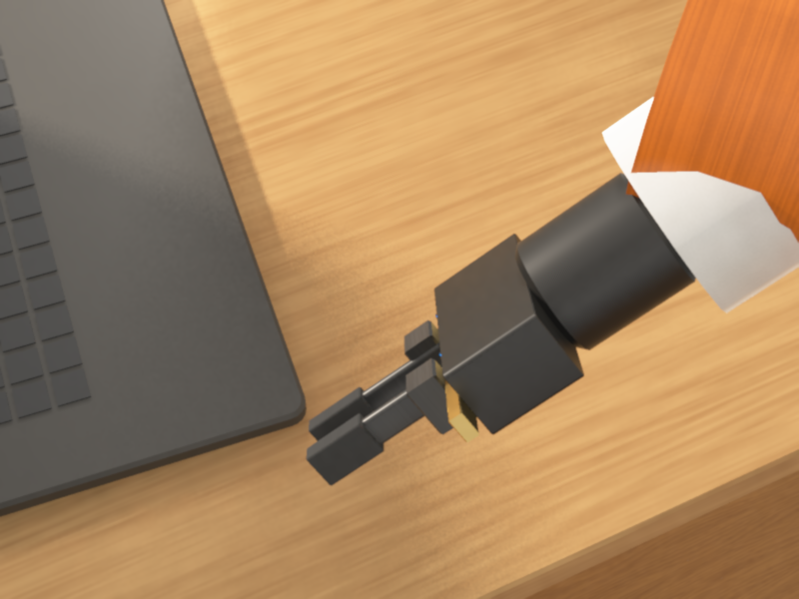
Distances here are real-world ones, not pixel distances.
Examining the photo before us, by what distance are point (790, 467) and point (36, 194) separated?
0.41m

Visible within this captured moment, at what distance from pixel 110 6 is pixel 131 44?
3.2 cm

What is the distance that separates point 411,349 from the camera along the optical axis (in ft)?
1.79

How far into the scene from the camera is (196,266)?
0.69 metres

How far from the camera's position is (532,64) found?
776 millimetres

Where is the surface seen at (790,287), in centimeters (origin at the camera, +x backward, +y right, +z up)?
(-70.0, 20.3, 0.6)

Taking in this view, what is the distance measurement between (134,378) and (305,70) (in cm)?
21.9

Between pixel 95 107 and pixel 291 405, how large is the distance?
21.5 cm

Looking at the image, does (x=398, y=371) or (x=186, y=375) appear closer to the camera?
(x=398, y=371)

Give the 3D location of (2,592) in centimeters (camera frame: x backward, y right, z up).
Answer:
(-61.1, -18.0, -13.3)

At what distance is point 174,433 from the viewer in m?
0.64

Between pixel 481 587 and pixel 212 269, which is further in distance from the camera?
pixel 212 269

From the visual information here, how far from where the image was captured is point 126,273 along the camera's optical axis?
68.6 cm

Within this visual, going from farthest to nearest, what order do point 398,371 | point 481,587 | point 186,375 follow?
point 186,375, point 481,587, point 398,371

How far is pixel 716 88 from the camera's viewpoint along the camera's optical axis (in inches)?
17.90

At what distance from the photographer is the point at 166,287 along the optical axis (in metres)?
0.68

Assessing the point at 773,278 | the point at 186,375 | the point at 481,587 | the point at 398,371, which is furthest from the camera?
the point at 186,375

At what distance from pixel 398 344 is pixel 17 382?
187mm

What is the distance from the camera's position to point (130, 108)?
29.17 inches

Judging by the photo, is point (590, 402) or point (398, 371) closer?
point (398, 371)

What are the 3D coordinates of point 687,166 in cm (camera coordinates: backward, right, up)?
(-47.1, 10.0, 4.6)

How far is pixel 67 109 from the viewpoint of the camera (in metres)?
0.74

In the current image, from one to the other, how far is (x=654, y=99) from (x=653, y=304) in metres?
0.09
